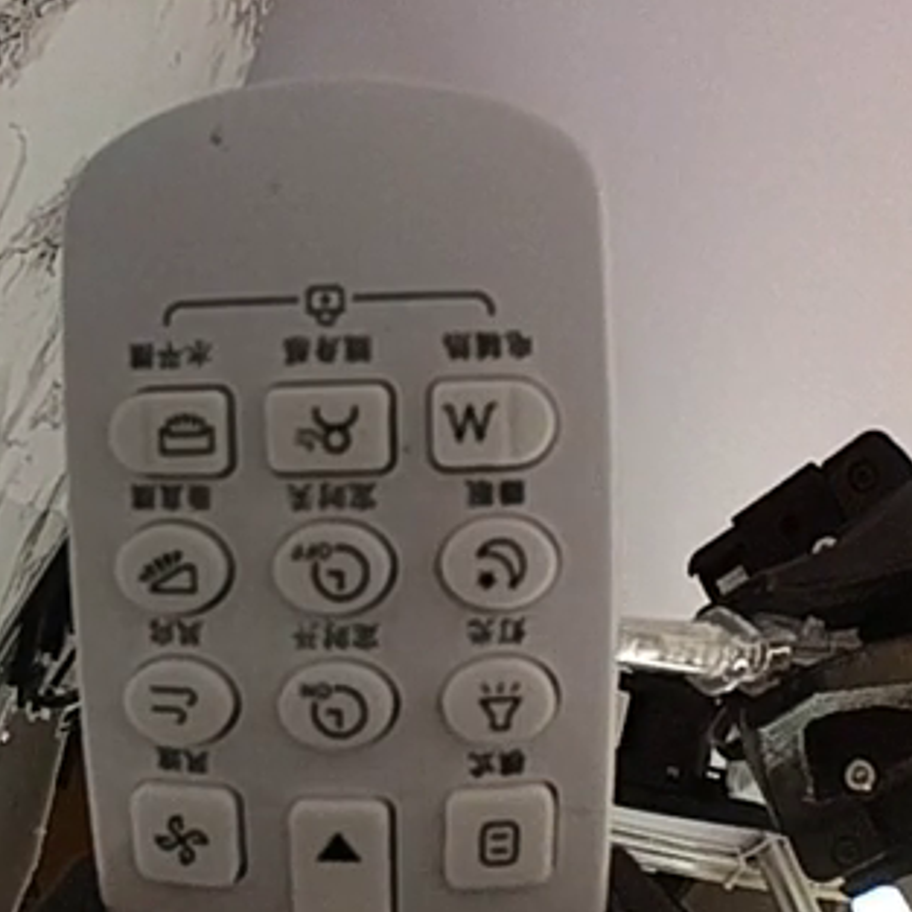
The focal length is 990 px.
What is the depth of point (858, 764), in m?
0.180
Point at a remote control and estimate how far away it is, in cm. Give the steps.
Location: (339, 339)
Endpoints: (73, 590), (611, 569)
Span in pixels = √((611 − 73)² + (590 − 569)²) = 538 px
Real span ≈ 4.4 cm
Depth = focal length × real span / span in pixels = 990 × 4.4 / 538 = 8.1 cm
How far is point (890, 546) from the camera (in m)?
0.177
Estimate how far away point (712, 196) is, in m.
0.700
